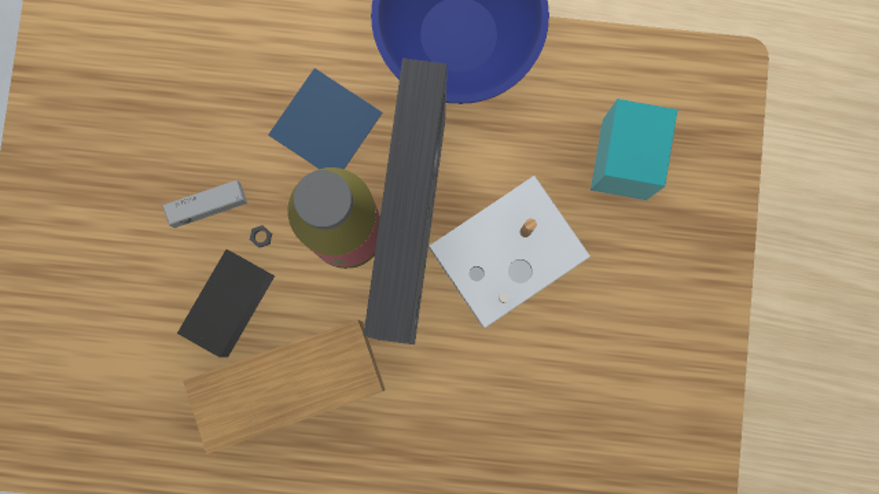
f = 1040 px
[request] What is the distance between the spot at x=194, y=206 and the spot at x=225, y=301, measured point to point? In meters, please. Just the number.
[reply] 0.067
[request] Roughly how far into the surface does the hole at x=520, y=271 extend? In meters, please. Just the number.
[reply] 0.006
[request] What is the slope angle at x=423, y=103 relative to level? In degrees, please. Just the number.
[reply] 0
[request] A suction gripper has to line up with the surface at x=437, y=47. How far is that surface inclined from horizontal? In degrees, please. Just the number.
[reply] 0
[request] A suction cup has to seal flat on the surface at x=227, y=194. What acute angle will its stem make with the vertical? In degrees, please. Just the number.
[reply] 0
